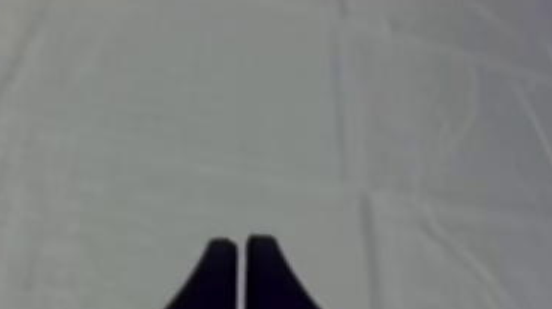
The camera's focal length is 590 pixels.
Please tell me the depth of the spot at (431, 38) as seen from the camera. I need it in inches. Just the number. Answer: 19.3
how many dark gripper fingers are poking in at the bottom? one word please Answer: two
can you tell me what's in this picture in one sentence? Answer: a blurry view of a creased, pale grey-white cloth with the dark tips of a gripper at the bottom edge.
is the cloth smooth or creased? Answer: it's creased, with fold lines running across it.
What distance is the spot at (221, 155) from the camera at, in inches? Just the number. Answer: 13.8
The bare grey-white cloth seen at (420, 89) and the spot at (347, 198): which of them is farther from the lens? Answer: bare grey-white cloth seen at (420, 89)
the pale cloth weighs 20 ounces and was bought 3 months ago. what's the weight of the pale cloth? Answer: 20 ounces
